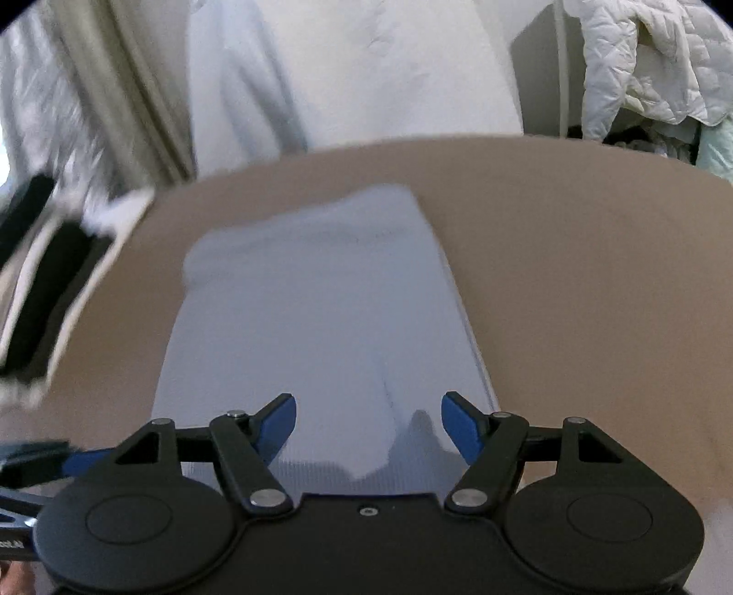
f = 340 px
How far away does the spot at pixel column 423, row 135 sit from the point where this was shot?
About 0.620 meters from the camera.

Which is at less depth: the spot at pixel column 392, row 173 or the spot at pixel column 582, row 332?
Pretty sure it's the spot at pixel column 582, row 332.

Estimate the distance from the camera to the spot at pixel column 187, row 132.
It's roughly 0.958 meters from the lens.

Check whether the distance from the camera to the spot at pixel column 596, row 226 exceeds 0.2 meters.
yep

